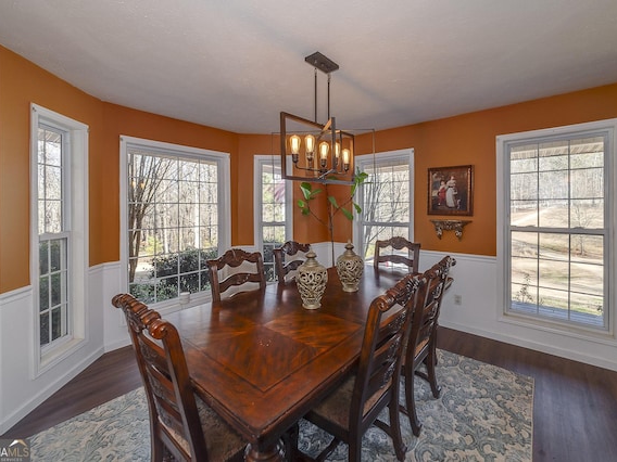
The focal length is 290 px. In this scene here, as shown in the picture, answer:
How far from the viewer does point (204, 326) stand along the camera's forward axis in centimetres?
162

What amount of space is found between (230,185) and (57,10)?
8.14ft

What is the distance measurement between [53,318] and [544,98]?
508 centimetres

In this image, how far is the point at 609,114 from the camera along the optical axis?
8.47 feet

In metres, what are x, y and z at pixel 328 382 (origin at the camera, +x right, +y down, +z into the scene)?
(0.08, 0.60, 1.13)

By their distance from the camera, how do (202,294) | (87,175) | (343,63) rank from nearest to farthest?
(343,63)
(87,175)
(202,294)

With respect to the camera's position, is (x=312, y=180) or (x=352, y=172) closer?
(x=312, y=180)

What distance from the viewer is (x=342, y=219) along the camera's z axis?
15.1 feet

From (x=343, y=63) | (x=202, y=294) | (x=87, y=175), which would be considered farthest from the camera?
(x=202, y=294)

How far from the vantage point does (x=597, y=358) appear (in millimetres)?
2657

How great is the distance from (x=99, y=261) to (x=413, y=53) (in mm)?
3400

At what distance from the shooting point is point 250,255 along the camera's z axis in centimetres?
240

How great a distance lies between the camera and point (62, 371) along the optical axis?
245 centimetres

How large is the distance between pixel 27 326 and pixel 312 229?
3.28 meters

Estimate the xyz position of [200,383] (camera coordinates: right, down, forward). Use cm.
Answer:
(-41, 58, 109)

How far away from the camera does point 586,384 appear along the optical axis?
2.38 meters

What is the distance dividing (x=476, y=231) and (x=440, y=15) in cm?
239

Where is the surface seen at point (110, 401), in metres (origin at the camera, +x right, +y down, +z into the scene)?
(-1.52, 1.31, 2.22)

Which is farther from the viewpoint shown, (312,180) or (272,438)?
(312,180)

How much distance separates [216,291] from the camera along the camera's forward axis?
214 centimetres

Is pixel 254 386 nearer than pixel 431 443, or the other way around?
pixel 254 386

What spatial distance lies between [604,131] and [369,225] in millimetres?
2608

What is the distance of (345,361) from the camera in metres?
1.25
